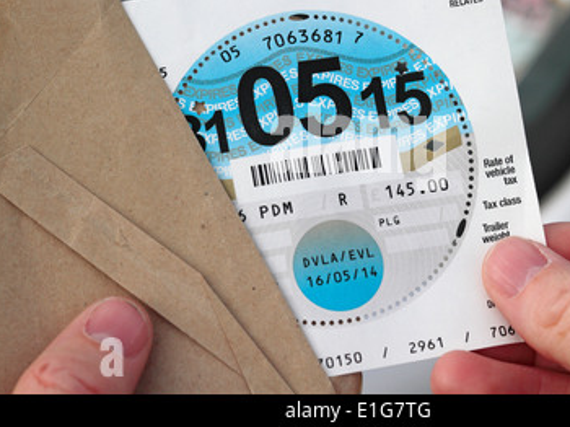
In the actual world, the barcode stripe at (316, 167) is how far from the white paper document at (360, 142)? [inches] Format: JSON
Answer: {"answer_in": 0.5}
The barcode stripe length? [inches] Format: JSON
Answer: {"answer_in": 1.2}
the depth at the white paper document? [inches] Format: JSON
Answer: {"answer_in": 9.7}
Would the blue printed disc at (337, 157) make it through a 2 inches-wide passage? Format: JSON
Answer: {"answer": false}
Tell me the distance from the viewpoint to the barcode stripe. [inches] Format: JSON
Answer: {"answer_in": 9.7}
